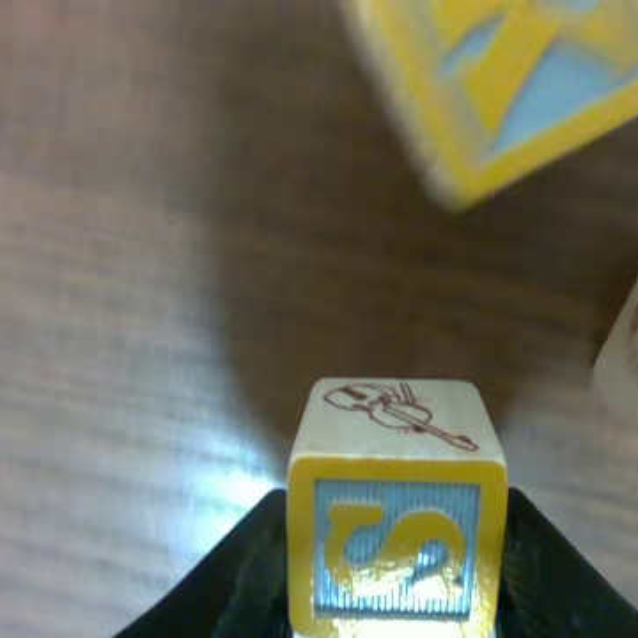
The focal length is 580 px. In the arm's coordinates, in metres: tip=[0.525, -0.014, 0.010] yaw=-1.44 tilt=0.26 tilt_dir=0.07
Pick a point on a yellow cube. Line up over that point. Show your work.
Yellow cube: pixel (516, 77)
Spot straight below the gripper: (379, 523)
Offset right in the picture ≈ 0.014 m
Offset up in the picture ≈ 0.066 m
Picture right, in the arm's axes = (cos(yaw), sin(yaw)) = (cos(-1.44), sin(-1.44)) = (0.130, -0.991)
Picture up, in the arm's axes = (-sin(yaw), cos(yaw)) = (0.991, 0.130)
Move = offset right · picture right + offset up · picture up = 0.014 · (0.130, -0.991) + 0.066 · (0.991, 0.130) = (0.067, -0.005) m
Goal = tip + move = (0.525, -0.014) + (0.067, -0.005) = (0.592, -0.019) m
Distance to move = √(0.067² + (-0.005)²) = 0.067 m
Lined up before moving (within 0.02 m)? 0.067 ≥ 0.02, so no
